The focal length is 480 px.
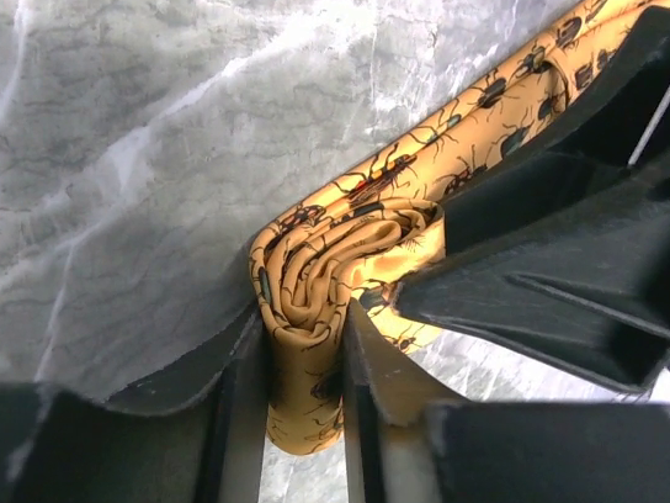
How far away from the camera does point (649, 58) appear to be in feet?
0.492

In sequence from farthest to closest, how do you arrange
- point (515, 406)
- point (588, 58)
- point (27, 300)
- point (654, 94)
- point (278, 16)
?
point (588, 58)
point (654, 94)
point (278, 16)
point (27, 300)
point (515, 406)

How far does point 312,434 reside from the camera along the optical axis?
141 millimetres

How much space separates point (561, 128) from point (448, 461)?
16.1 cm

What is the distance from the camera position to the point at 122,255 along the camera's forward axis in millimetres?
121

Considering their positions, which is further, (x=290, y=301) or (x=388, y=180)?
(x=388, y=180)

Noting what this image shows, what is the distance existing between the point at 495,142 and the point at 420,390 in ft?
0.504

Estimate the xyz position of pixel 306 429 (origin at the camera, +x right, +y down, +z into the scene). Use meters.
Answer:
(-0.008, 0.051, 0.139)

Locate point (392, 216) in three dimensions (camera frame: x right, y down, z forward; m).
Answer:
(0.019, -0.012, 0.160)

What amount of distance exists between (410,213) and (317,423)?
72mm

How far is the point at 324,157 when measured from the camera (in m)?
0.158

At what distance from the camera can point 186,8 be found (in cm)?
11.5

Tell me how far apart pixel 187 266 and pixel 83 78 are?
0.178ft

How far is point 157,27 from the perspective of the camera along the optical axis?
111 millimetres

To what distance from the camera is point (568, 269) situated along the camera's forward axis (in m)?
0.141

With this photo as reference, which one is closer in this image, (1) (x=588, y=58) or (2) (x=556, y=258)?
(2) (x=556, y=258)

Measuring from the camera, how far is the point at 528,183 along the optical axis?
0.561 ft

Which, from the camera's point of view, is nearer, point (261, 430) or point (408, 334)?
point (261, 430)

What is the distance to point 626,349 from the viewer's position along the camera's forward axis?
6.02 inches

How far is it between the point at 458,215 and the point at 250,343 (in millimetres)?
102

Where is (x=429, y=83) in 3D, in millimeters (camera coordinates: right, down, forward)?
(36, -64, 183)

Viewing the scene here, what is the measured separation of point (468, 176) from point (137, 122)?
13.2cm

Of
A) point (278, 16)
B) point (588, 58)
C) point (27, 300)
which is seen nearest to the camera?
point (27, 300)
